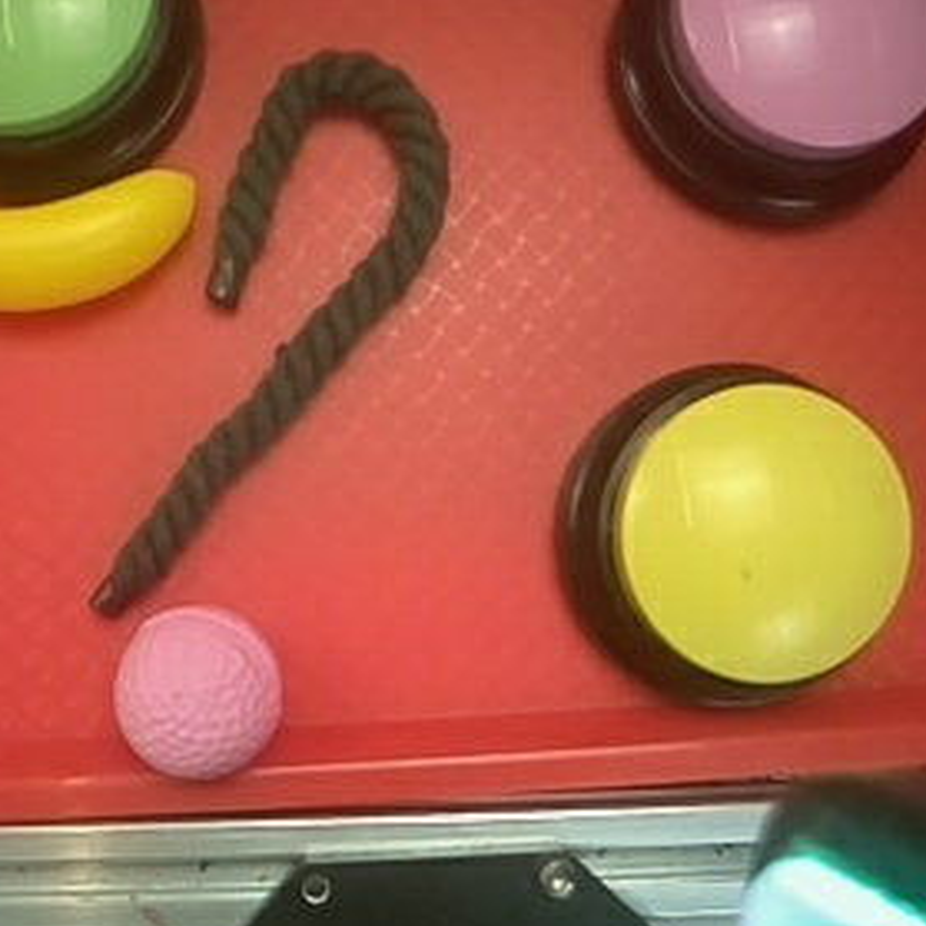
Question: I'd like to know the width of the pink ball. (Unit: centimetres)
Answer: 4.0 cm.

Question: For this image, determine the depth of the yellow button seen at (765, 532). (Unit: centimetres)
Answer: 25.9 cm.

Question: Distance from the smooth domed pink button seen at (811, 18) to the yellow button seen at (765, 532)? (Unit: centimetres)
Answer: 13.1 cm.

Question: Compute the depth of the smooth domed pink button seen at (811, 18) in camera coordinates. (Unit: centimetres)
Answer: 26.7 cm.

